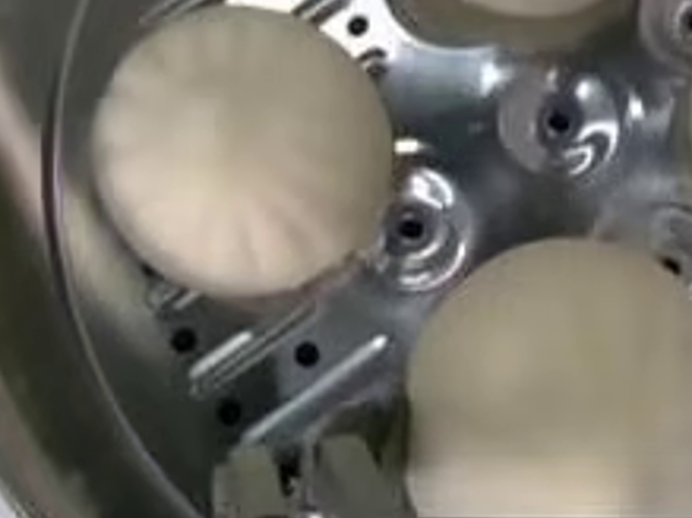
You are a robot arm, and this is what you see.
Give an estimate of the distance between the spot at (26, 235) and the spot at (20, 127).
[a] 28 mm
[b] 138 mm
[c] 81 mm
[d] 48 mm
[a]
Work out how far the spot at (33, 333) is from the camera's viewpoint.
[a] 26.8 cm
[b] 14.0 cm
[a]
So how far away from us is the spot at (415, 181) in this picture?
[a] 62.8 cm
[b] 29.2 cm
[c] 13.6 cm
[b]
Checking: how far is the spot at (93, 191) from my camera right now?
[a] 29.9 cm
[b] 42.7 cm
[a]
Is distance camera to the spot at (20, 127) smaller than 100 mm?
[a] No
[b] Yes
[a]
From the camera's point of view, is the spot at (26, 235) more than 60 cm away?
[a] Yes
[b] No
[b]
